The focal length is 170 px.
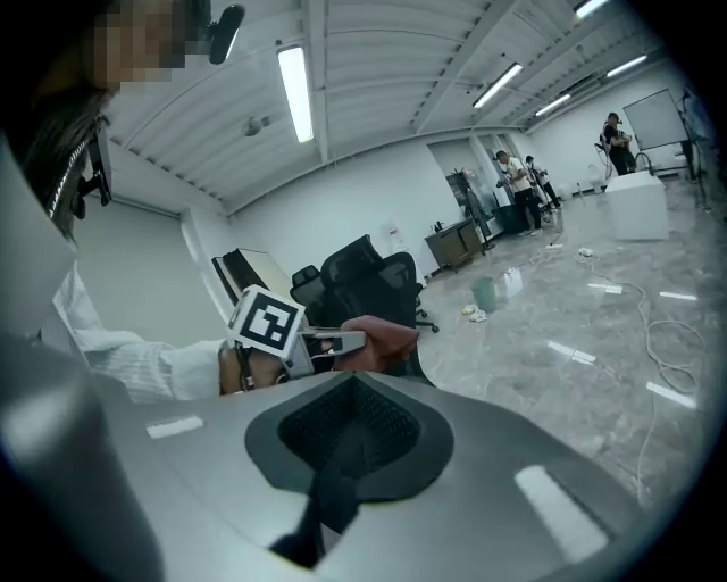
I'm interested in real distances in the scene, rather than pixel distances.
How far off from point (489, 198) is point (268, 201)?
484.1 cm

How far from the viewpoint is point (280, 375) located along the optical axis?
0.608 feet

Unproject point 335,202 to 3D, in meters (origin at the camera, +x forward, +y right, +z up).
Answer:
(2.829, -0.426, 1.449)

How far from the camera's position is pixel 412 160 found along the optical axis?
291.0 cm

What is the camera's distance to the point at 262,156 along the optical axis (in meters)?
1.96

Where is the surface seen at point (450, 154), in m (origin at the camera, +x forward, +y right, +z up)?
(3.103, 2.074, 3.015)

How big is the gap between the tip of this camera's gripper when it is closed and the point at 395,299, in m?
0.54

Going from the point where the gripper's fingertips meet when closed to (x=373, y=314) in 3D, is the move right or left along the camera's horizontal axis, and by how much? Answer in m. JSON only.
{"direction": "right", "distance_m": 0.060}

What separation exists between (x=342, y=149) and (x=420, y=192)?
65.50 inches

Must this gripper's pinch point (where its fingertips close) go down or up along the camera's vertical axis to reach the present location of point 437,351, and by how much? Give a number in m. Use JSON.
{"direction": "down", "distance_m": 0.508}

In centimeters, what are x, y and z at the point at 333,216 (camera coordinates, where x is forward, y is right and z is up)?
(285.0, -46.2, 119.9)

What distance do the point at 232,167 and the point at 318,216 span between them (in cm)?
156.1

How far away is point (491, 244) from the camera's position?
10.115 ft

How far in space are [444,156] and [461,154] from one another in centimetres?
56.6

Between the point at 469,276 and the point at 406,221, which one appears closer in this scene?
the point at 469,276

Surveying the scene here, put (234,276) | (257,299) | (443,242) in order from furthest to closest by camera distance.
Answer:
(443,242), (234,276), (257,299)

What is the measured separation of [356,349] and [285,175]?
329.7 centimetres

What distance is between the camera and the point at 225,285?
182.9 cm

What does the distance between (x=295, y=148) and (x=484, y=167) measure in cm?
433.9

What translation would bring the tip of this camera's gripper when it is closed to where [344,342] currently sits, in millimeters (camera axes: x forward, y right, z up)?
(139, -15, -32)

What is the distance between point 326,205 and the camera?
2.82 meters

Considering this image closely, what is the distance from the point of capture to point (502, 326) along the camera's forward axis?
1.14m

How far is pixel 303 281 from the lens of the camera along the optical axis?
2057mm

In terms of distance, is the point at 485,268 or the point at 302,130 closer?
the point at 302,130

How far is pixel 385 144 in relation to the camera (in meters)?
2.81

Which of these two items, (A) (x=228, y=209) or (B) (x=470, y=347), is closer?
(B) (x=470, y=347)

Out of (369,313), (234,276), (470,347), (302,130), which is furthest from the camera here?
(234,276)
